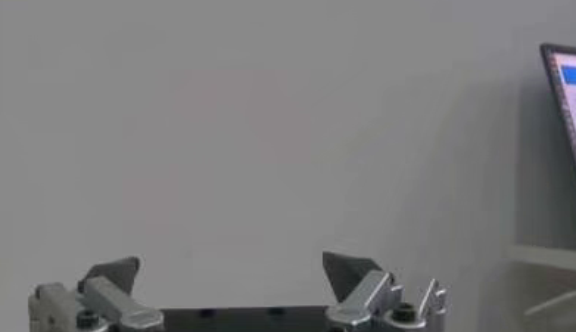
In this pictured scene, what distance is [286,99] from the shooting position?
0.598 metres

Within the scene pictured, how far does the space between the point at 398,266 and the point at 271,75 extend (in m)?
0.284

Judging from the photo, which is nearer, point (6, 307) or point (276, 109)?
point (6, 307)

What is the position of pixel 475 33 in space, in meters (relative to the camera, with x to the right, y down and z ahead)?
(0.247, -0.178, 0.687)

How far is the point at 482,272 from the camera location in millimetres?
663

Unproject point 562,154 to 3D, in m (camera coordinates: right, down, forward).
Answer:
(0.366, -0.016, 0.710)

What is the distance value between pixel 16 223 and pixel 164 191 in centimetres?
16.4

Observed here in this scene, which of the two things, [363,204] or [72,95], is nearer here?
[72,95]

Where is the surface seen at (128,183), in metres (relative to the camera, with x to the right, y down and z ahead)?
(-0.180, 0.020, 0.530)

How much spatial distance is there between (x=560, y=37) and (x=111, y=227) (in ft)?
2.157

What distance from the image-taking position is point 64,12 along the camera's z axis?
516 mm

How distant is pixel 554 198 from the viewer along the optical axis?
700mm

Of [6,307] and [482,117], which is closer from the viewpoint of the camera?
[6,307]

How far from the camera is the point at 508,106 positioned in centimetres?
69.4

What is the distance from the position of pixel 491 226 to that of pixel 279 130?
1.012ft

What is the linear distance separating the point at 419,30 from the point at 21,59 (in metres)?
0.494

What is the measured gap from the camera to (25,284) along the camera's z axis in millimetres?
494

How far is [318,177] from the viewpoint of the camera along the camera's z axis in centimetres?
60.5

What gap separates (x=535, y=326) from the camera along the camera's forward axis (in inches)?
26.54

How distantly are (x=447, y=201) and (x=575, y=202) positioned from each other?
0.188m

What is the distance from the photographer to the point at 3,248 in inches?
19.16
